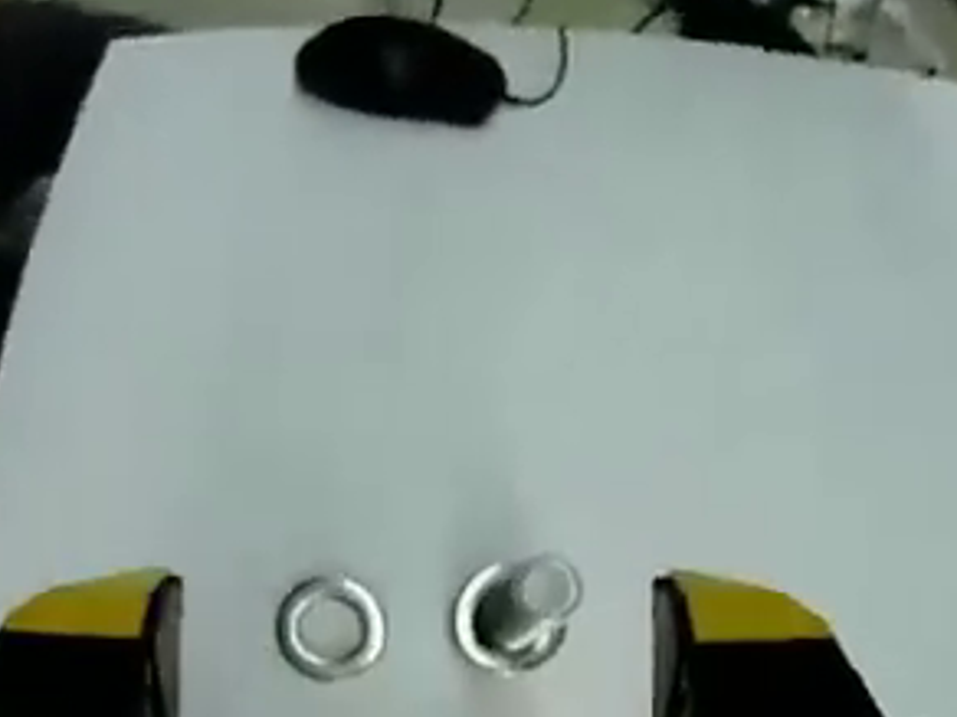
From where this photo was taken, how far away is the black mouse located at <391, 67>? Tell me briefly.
The depth of the black mouse located at <391, 67> is 0.344 m.
